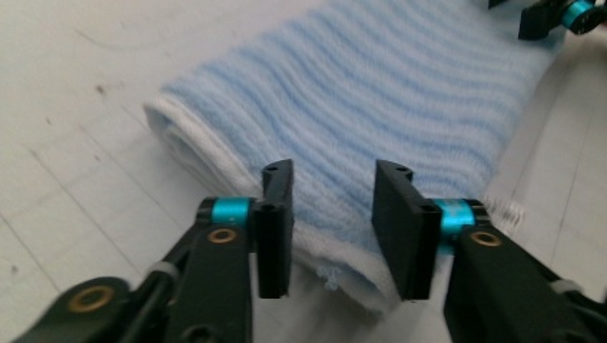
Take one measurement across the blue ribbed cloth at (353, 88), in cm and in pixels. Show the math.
True span ≈ 12.6 cm
Edge pixels: (277, 29), (483, 190)
Span in the image = √((483 − 277)² + (190 − 29)²) = 261 px
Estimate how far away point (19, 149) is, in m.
0.125
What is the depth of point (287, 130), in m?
0.128
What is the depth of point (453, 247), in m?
0.075
